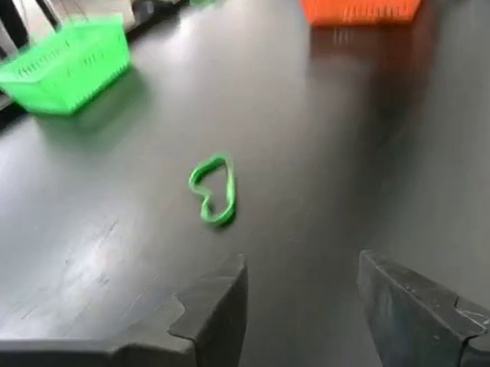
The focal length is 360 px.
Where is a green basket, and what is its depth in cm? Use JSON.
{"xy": [65, 68], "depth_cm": 41.1}
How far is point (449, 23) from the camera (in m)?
0.369
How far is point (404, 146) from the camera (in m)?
0.262
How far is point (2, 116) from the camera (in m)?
0.472
